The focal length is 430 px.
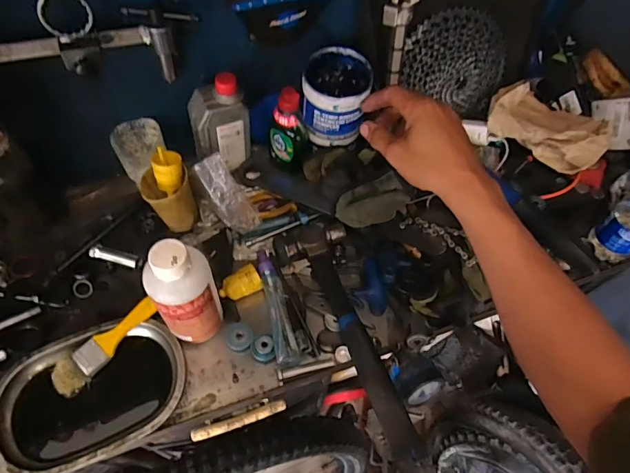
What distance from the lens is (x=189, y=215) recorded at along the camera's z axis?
2.139 feet

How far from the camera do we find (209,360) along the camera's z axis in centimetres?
58.2

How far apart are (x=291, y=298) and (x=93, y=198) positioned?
0.371m

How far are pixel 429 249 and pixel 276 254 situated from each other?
0.752 feet

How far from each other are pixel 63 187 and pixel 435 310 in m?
0.590

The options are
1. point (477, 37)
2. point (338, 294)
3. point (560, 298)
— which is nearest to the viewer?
point (560, 298)

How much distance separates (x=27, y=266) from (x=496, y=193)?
64.2 cm

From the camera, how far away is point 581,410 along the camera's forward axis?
1.157 ft

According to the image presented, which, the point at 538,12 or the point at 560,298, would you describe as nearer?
the point at 560,298

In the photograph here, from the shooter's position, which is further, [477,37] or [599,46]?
[599,46]

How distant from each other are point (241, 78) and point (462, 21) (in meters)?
0.348

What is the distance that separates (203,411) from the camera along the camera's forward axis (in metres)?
0.551

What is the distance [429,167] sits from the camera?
40.9cm

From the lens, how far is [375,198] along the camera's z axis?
625 mm

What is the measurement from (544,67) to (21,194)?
0.856 meters

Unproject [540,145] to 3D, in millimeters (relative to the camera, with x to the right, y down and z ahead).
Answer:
(366, -147, 704)

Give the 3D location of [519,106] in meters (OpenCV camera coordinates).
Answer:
(0.338, -0.215, 0.720)

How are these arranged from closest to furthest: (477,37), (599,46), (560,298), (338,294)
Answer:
(560,298) → (338,294) → (477,37) → (599,46)

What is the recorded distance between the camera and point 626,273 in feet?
2.752

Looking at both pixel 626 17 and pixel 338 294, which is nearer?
pixel 338 294

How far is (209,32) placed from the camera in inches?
22.57

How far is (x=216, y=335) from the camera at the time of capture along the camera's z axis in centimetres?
59.0

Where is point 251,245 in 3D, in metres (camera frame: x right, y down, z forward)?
(-0.098, 0.013, 0.673)
